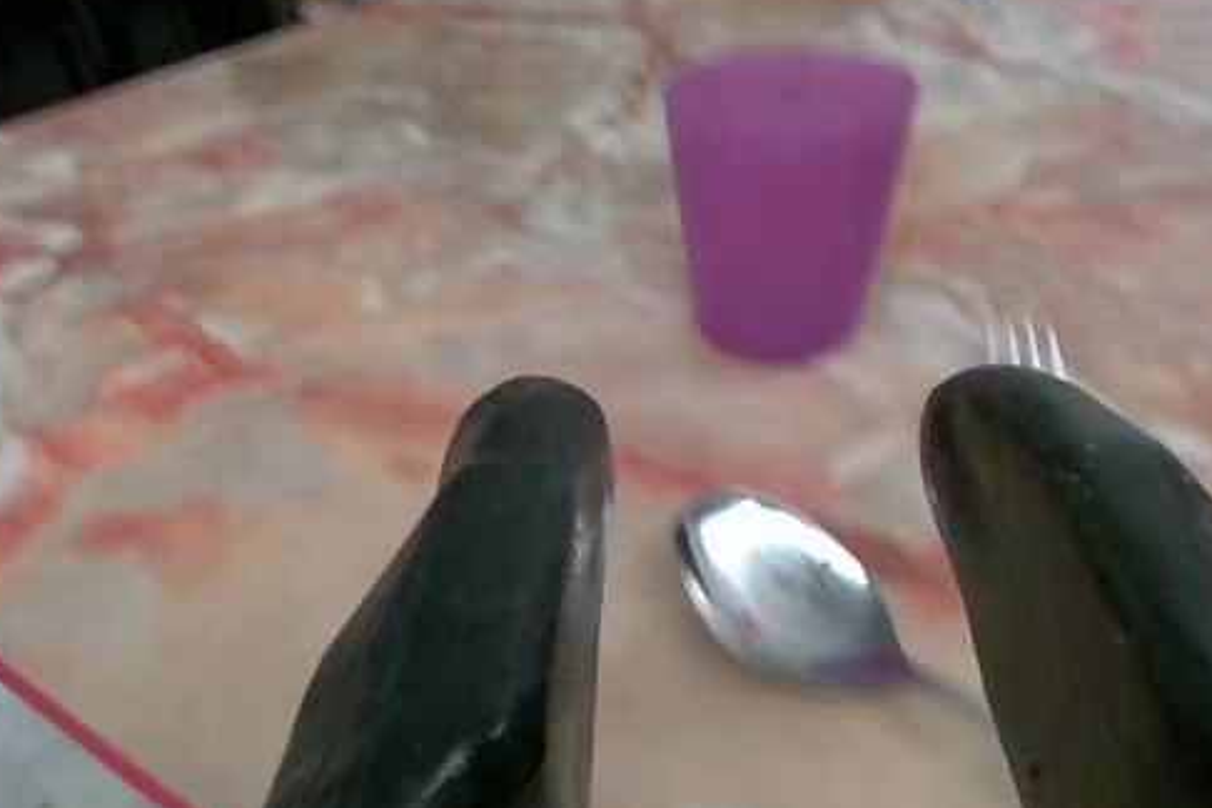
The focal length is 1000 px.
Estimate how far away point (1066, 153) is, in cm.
45.5
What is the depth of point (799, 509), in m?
0.266
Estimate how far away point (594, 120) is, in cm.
51.4
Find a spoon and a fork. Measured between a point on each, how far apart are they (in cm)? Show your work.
Spoon: pixel (789, 589), depth ≈ 22.4 cm
Fork: pixel (1026, 345), depth ≈ 32.5 cm
Gap in the image plane ≈ 11.2 cm
Depth gap = 32.5 − 22.4 = 10.1 cm
Straight-line distance = √(gap in the image plane² + depth gap²) = √(11.2² + 10.1²) = 15.1 cm
